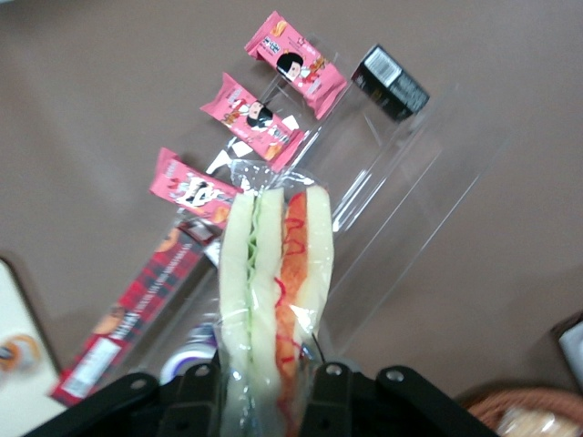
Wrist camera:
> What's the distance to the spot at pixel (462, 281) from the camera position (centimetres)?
49.6 centimetres
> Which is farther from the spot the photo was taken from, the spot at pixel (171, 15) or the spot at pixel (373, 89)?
The spot at pixel (171, 15)
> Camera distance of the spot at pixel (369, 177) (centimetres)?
48.3 centimetres
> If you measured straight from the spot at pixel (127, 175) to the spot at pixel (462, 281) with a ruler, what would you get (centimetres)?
49.0 centimetres
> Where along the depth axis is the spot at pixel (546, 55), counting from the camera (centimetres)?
47.7 centimetres
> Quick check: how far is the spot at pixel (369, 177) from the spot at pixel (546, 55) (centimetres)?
29.4 centimetres
